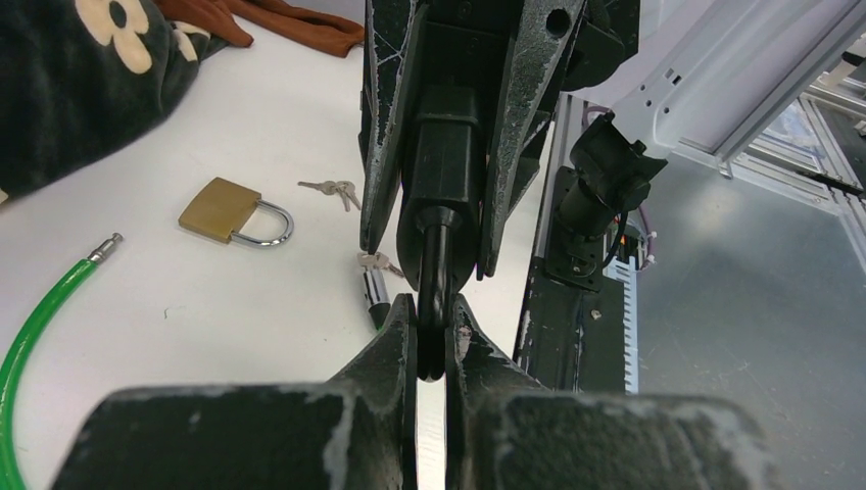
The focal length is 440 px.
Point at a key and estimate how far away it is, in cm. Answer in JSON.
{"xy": [347, 184], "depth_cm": 51.2}
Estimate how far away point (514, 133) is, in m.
0.134
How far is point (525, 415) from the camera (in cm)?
3.3
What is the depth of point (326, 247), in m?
0.456
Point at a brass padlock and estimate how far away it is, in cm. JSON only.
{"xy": [214, 216], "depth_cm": 43.1}
